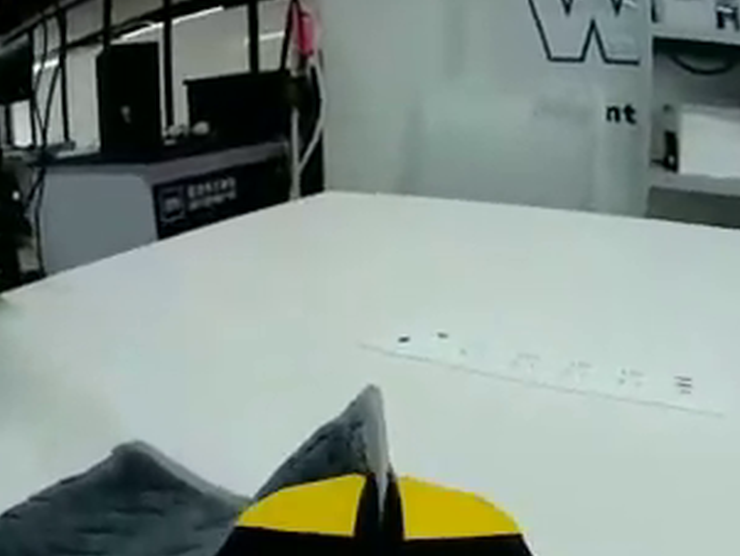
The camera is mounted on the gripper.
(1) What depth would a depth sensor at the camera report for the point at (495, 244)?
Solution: 68.9 cm.
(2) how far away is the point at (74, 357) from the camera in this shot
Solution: 38.7 cm.
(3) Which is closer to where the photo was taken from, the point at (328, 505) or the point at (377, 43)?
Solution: The point at (328, 505).
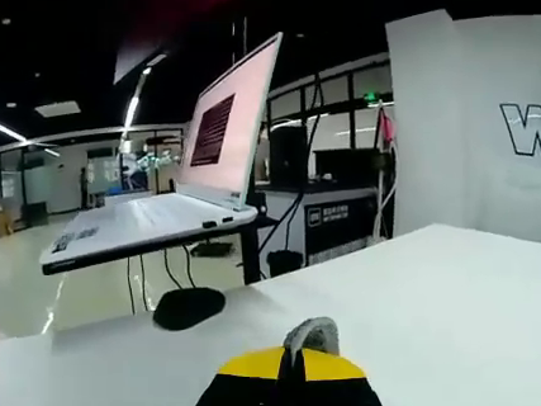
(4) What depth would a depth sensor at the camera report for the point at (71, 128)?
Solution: 429.1 cm.
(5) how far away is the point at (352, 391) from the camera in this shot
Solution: 6.6 cm.
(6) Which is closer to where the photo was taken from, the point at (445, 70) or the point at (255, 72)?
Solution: The point at (255, 72).
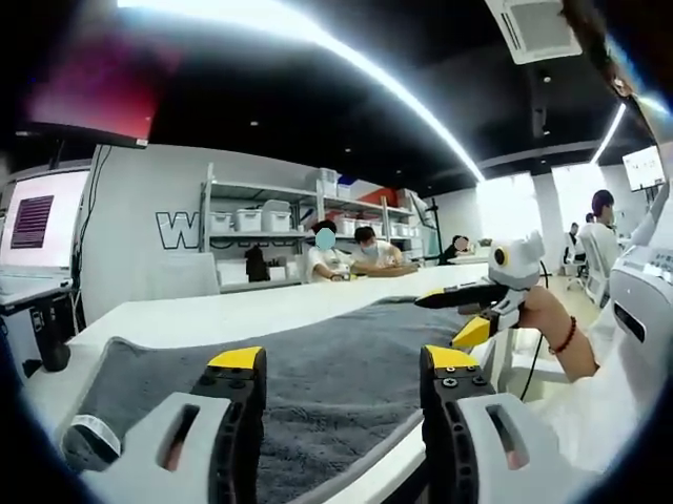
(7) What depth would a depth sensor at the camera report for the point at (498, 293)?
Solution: 25.3 cm.
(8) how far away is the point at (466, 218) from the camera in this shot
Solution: 476.2 cm.
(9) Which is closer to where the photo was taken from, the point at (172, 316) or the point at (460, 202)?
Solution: The point at (172, 316).
